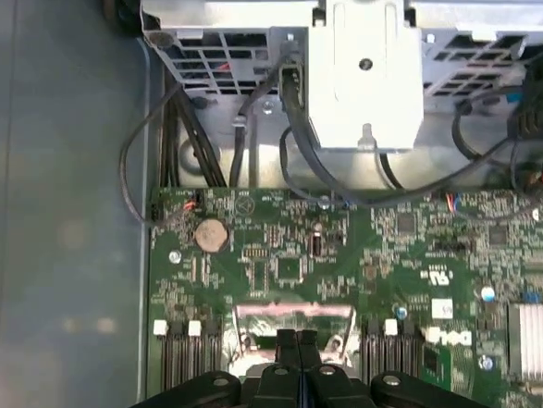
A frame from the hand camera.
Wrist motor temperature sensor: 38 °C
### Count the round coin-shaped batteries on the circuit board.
Just one

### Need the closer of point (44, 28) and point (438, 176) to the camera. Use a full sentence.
Of point (44, 28) and point (438, 176), the camera is closer to point (44, 28).

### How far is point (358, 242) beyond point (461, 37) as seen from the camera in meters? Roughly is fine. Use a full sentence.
In this image, point (358, 242) is behind point (461, 37) by roughly 0.07 m.

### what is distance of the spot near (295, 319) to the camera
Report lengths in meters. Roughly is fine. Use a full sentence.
The depth of the spot near (295, 319) is 0.23 m.

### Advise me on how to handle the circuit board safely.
Hold it by the edges and avoid static

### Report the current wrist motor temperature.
The wrist motor temperature is 38 °C.

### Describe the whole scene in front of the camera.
A green circuit board full of small components sits inside a metal chassis, with black cables running above it and vented metal panels at the top. A black gripper reaches in from the bottom edge, near a shiny metal frame on the board. A plain grey surface fills the left side.

